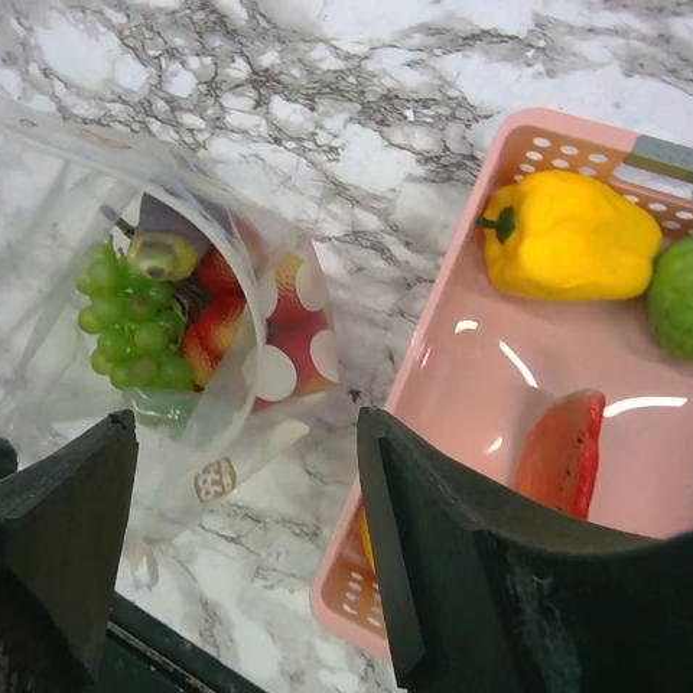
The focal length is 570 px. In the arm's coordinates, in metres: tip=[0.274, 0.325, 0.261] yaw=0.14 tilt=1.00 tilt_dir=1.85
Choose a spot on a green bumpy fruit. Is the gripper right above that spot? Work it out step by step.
Green bumpy fruit: at (689, 289)
Where the gripper would land: (340, 419)
Gap right in the image ≈ 0.189 m
Gap up in the image ≈ 0.064 m
Image right, in the arm's axes = (cos(yaw), sin(yaw)) = (cos(0.14), sin(0.14)) = (0.990, 0.140)
Image up, in the arm's axes = (-sin(yaw), cos(yaw)) = (-0.140, 0.990)
Move = gap right × image right + gap up × image up = 0.189 × (0.990, 0.140) + 0.064 × (-0.140, 0.990) = (0.178, 0.090) m
Target = tip + move = (0.274, 0.325) + (0.178, 0.090) = (0.452, 0.415) m
Distance to move = √(0.178² + 0.090²) = 0.199 m
Lined up (within 0.02 m)? 0.199 ≥ 0.02, so no
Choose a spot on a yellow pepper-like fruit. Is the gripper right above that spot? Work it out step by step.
Yellow pepper-like fruit: at (566, 238)
Where the gripper would land: (340, 419)
Gap right in the image ≈ 0.129 m
Gap up in the image ≈ 0.094 m
Image right, in the arm's axes = (cos(yaw), sin(yaw)) = (cos(0.14), sin(0.14)) = (0.990, 0.140)
Image up, in the arm's axes = (-sin(yaw), cos(yaw)) = (-0.140, 0.990)
Move = gap right × image right + gap up × image up = 0.129 × (0.990, 0.140) + 0.094 × (-0.140, 0.990) = (0.115, 0.111) m
Target = tip + move = (0.274, 0.325) + (0.115, 0.111) = (0.389, 0.436) m
Distance to move = √(0.115² + 0.111²) = 0.160 m
Lined up (within 0.02 m)? 0.160 ≥ 0.02, so no
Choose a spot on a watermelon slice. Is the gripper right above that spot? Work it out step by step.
Watermelon slice: at (558, 468)
Where the gripper would land: (340, 419)
Gap right in the image ≈ 0.123 m
Gap up in the image ≈ -0.027 m
Image right, in the arm's axes = (cos(yaw), sin(yaw)) = (cos(0.14), sin(0.14)) = (0.990, 0.140)
Image up, in the arm's axes = (-sin(yaw), cos(yaw)) = (-0.140, 0.990)
Move = gap right × image right + gap up × image up = 0.123 × (0.990, 0.140) + (-0.027) × (-0.140, 0.990) = (0.126, -0.010) m
Target = tip + move = (0.274, 0.325) + (0.126, -0.010) = (0.400, 0.315) m
Distance to move = √(0.126² + (-0.010)²) = 0.126 m
Lined up (within 0.02 m)? 0.126 ≥ 0.02, so no
